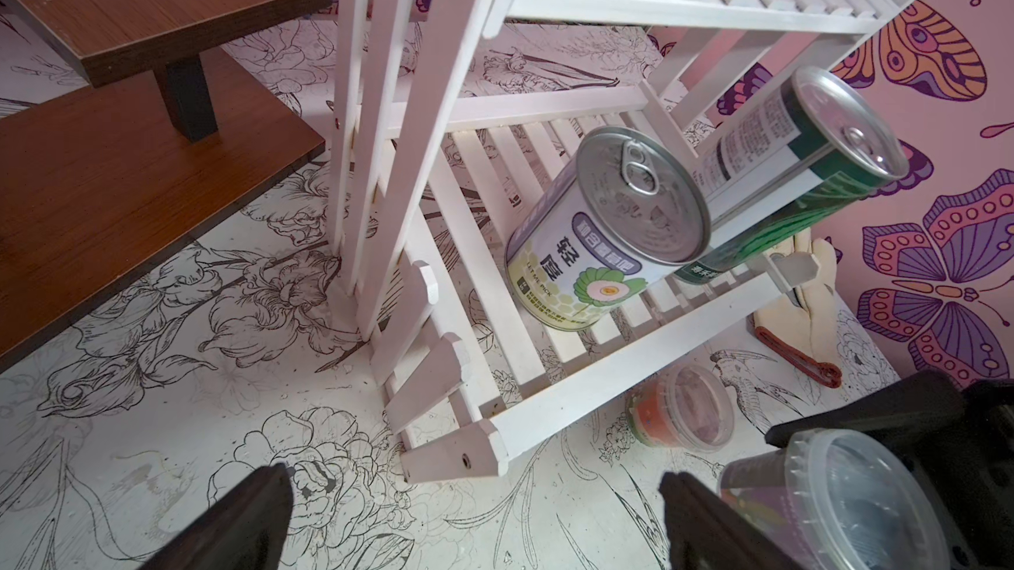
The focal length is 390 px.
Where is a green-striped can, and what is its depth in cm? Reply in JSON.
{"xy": [803, 155], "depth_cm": 20.1}
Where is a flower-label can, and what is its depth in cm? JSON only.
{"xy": [616, 225], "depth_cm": 16.8}
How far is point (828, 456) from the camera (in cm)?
18.1
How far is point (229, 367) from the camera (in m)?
0.283
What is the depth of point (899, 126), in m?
0.530
